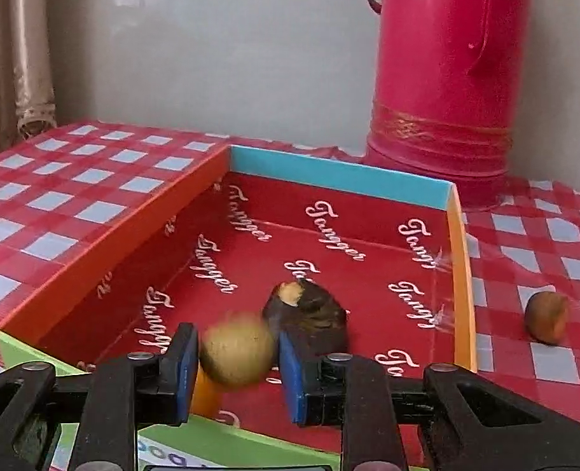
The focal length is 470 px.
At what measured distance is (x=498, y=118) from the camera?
1.269ft

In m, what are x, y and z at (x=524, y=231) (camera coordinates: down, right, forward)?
(-0.003, 0.209, 0.387)

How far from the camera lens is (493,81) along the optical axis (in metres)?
0.36

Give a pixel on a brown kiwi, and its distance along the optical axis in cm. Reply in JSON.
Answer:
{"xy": [237, 349], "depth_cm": 13.3}

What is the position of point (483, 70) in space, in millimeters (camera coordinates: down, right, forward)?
(-135, 164, 358)

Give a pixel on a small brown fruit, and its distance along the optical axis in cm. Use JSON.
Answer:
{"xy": [546, 316], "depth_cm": 24.5}

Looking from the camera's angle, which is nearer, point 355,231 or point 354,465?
point 354,465

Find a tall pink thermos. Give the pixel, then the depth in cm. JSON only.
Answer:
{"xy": [441, 25], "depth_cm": 35.1}

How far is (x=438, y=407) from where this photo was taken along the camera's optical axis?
86mm

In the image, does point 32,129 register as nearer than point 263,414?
No

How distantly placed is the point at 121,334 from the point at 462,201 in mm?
313

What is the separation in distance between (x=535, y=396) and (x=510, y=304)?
0.09 meters

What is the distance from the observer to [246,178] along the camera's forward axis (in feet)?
1.15

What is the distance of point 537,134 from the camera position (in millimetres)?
503

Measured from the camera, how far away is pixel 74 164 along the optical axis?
1.476 feet

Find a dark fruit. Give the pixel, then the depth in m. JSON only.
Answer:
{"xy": [309, 309], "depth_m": 0.224}

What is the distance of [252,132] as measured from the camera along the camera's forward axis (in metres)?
0.60

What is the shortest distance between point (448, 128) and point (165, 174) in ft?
0.87

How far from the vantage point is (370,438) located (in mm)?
74

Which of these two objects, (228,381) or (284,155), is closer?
(228,381)

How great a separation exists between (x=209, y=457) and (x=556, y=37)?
546 mm

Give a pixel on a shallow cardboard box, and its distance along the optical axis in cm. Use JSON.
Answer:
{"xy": [340, 173], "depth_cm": 33.3}
